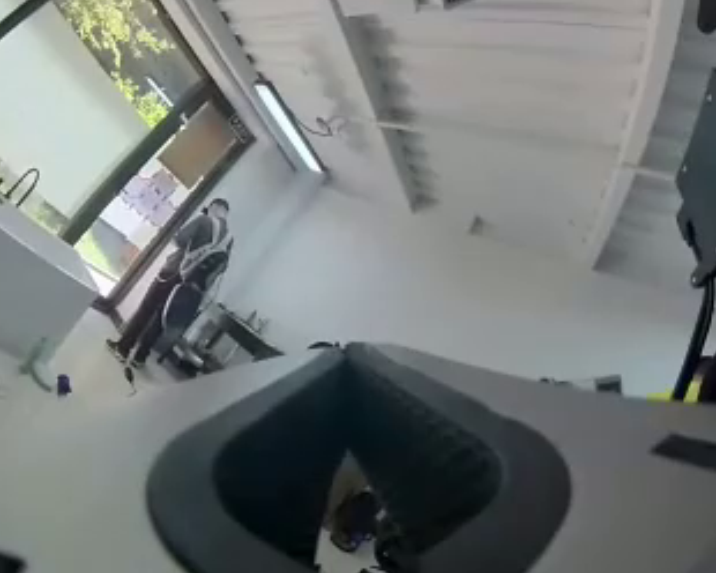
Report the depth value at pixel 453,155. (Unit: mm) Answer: Approx. 4536 millimetres
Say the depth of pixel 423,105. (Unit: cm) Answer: Approx. 389.3 centimetres
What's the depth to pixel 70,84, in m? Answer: Approx. 3.604 metres
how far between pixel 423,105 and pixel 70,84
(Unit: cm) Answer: Approx. 509.2 centimetres
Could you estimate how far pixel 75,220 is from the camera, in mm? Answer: Approx. 4545 millimetres
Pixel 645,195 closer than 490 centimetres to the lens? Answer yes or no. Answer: Yes
